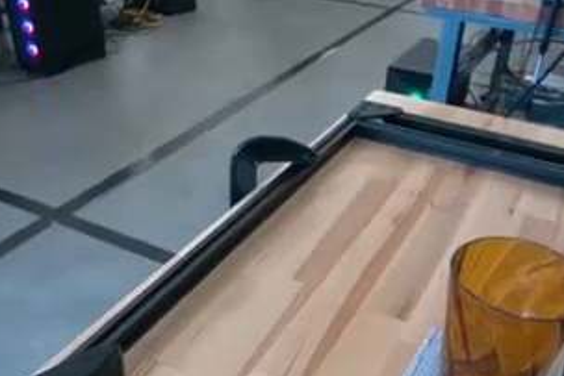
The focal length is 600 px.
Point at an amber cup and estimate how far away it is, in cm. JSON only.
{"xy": [522, 289], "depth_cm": 44.2}
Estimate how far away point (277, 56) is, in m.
3.870
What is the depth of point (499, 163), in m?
0.776
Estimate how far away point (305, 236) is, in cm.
64.1
